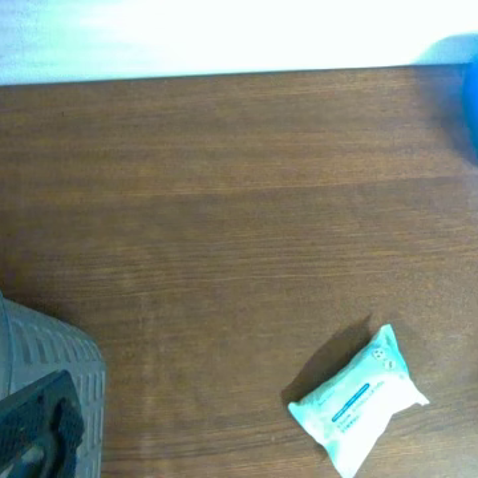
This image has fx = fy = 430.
Question: How far must you still advance to be level with the teal packet @ (359,397)?
Answer: 0.237m

Question: The teal packet @ (359,397), left of the hand or right of it?
Answer: Right

